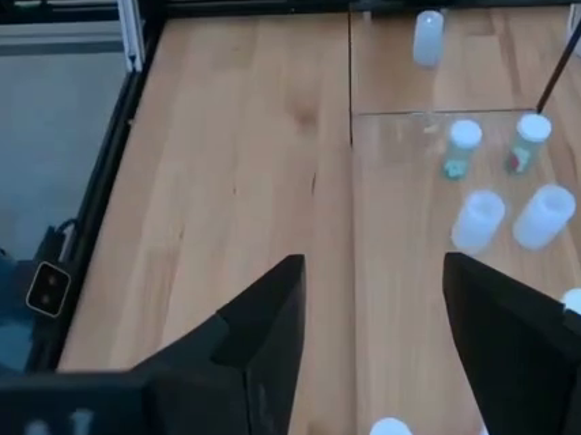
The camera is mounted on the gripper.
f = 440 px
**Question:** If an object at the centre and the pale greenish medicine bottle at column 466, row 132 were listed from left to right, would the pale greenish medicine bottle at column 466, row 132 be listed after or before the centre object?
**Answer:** After.

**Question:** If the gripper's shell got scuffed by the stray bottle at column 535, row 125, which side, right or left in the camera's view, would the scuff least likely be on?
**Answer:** Left.

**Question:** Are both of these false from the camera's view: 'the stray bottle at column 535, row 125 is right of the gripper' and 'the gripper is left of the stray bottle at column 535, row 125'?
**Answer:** No.

